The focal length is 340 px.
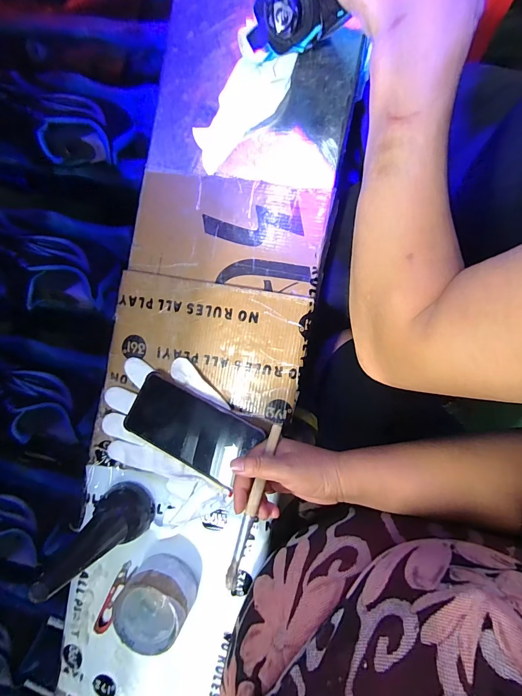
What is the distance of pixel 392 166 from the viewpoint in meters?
0.234

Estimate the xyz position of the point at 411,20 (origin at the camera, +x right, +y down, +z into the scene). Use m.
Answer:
(0.094, -0.205, 0.216)

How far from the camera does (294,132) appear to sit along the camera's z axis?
1.336ft

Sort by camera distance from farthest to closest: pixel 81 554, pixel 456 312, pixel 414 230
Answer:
1. pixel 81 554
2. pixel 414 230
3. pixel 456 312

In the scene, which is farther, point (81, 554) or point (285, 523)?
point (285, 523)

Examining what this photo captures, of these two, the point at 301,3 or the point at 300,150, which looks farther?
the point at 300,150

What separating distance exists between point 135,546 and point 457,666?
40.2cm

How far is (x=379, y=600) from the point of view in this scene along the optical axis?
233 mm

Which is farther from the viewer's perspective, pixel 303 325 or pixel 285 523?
pixel 285 523

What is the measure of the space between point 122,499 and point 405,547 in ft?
1.063

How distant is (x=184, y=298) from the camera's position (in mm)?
428

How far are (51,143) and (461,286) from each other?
517mm

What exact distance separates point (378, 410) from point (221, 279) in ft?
0.996

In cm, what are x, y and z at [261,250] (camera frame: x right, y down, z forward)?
(0.1, -11.7, 41.2)

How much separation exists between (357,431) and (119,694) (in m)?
0.484

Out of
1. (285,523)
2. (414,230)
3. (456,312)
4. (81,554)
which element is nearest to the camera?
(456,312)

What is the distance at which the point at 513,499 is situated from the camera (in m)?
0.296

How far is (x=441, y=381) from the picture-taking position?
23.4 cm

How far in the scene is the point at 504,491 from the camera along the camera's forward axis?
299 millimetres

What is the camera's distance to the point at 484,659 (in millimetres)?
163

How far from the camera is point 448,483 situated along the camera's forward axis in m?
0.319

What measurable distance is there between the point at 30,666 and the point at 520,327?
0.777m

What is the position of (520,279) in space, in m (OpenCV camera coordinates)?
(0.136, -0.036, 0.180)
